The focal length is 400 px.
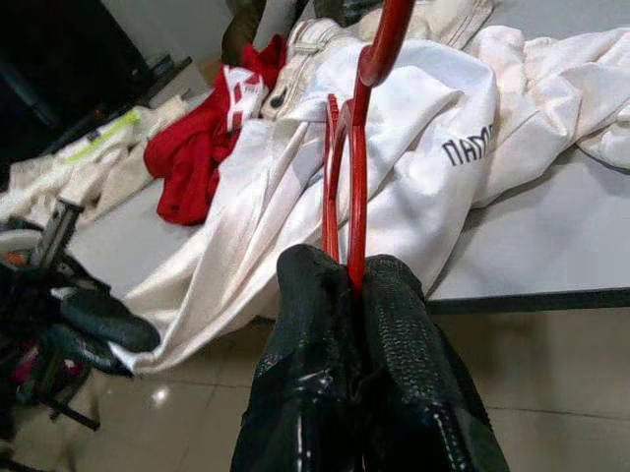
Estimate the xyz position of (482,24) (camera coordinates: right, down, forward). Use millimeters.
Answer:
(213, -265, 501)

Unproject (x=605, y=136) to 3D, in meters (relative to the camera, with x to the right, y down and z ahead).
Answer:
(0.184, -0.061, 0.250)

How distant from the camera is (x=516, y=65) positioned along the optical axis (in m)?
0.271

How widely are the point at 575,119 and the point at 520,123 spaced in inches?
1.49

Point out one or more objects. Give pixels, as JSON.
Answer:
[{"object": "hanger", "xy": [355, 178]}]

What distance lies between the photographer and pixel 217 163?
0.475 metres

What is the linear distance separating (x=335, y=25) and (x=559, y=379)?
2.668 ft

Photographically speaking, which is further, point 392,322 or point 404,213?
point 404,213

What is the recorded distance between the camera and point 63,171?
775mm

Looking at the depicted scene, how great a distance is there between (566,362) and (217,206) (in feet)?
2.709

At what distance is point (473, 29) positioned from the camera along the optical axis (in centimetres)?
49.0

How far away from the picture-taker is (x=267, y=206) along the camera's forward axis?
0.831ft

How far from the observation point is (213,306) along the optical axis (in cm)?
23.3

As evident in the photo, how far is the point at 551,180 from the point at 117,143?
0.777 m

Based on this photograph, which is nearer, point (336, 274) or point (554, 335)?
point (336, 274)

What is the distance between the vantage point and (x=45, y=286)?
0.219 m

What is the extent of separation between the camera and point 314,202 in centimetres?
25.4

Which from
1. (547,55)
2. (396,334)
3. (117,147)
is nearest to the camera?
(396,334)
